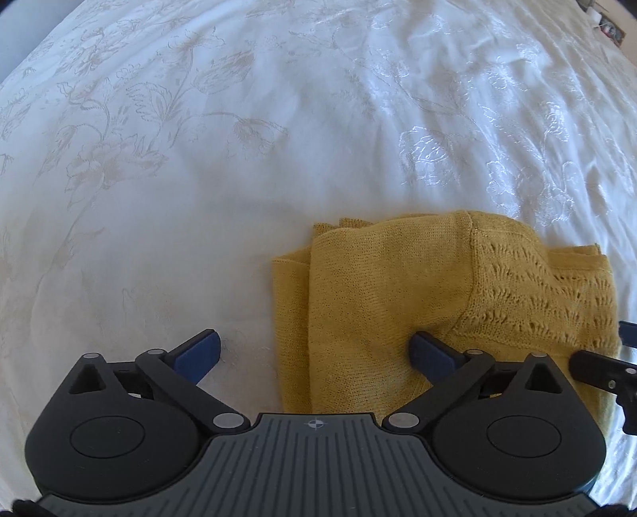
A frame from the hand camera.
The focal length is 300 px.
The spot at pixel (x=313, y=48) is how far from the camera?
0.219 meters.
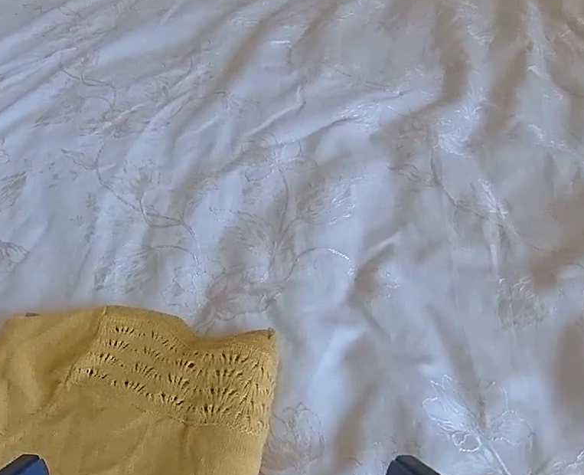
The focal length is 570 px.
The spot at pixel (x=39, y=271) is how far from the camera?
0.461 meters.
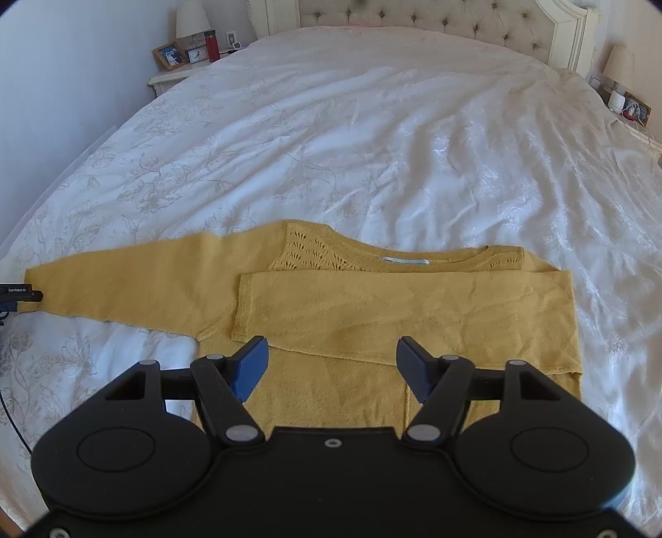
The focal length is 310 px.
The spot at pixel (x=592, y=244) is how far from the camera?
0.372 meters.
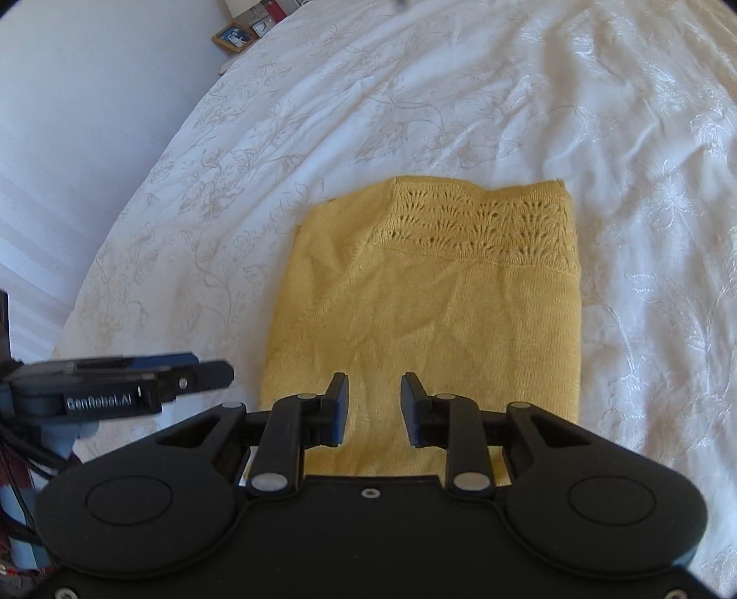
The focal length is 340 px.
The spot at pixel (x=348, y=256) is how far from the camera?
0.272 meters.
